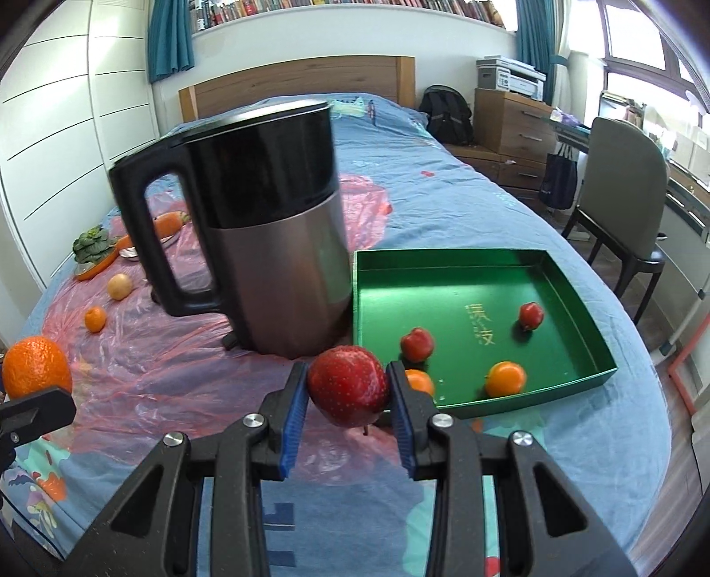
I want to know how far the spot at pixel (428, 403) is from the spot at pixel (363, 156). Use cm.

92.8 centimeters

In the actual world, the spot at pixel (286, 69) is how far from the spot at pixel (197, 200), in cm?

172.4 centimeters

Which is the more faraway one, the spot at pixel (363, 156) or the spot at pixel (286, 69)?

The spot at pixel (286, 69)

